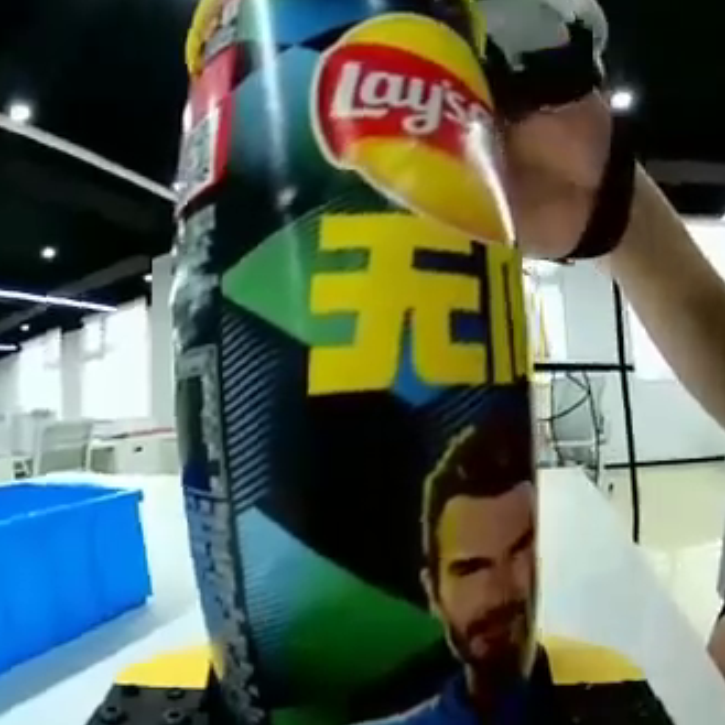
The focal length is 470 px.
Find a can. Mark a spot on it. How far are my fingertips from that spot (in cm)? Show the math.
Where the fingertips would meet: pixel (372, 602), depth ≈ 12.4 cm
Can: pixel (351, 305), depth ≈ 5.6 cm
Forward = object depth - fingertip depth = 5.6 - 12.4 = -6.8 cm
Right of the fingertips ≈ -0.1 cm
Down from the fingertips ≈ -6.5 cm
Straight-line distance = √(forward² + right² + down²) = √((-6.8)² + (-0.1)² + (-6.5)²) = 9.4 cm
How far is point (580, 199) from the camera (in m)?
0.189
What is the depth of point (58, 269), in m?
4.156
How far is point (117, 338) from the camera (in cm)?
504.5
